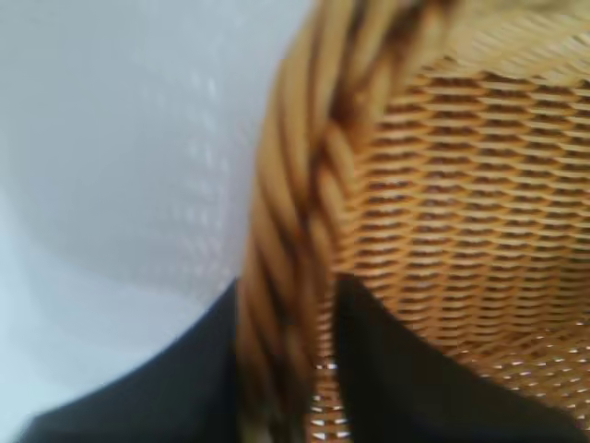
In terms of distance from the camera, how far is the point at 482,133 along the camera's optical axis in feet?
0.543

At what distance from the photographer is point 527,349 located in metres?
0.205

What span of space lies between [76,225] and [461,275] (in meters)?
0.141

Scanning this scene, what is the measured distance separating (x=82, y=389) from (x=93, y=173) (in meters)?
0.087

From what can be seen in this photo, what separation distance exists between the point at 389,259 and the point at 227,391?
0.349 ft

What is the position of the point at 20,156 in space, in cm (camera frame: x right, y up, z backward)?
(-8.5, 1.6, -14.6)

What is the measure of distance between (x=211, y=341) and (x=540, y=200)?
15.1cm

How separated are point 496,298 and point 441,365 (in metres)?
0.133

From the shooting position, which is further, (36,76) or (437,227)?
(437,227)

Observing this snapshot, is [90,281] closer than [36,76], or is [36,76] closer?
[36,76]

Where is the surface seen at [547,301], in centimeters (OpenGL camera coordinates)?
(10.4, -3.9, -20.3)

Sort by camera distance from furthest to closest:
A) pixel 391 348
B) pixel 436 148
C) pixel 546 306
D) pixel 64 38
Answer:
pixel 546 306 → pixel 436 148 → pixel 64 38 → pixel 391 348

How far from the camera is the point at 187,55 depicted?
15.0 centimetres

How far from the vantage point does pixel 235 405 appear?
3.63 inches

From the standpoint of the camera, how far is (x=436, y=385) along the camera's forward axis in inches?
2.68

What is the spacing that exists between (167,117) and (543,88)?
12.7 cm

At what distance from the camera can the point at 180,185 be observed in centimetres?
16.5

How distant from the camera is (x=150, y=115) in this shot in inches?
6.05

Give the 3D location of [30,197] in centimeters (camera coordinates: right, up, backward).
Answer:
(-8.5, 0.3, -15.1)

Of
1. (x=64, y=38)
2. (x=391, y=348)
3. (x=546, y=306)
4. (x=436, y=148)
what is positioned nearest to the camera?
(x=391, y=348)

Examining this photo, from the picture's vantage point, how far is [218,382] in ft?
0.233

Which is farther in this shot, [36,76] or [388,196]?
[388,196]

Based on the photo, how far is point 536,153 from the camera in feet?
0.575
